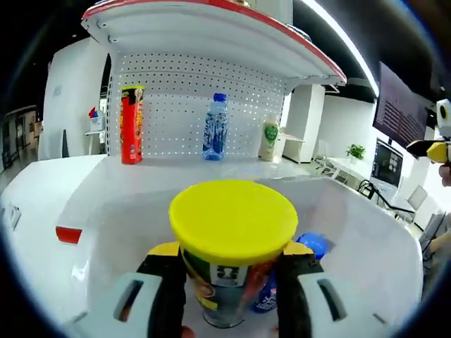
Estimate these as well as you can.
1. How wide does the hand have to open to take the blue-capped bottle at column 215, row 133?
A grasp on the blue-capped bottle at column 215, row 133 requires a jaw opening of about 6.8 centimetres.
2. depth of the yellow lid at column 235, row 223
The yellow lid at column 235, row 223 lies at roughly 6.8 centimetres from the camera.
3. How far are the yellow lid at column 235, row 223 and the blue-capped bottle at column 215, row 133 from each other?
In the real scene, the yellow lid at column 235, row 223 and the blue-capped bottle at column 215, row 133 are separated by 38.7 centimetres, point to point.
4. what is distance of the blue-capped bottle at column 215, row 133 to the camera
The distance from the camera to the blue-capped bottle at column 215, row 133 is 42.8 centimetres.
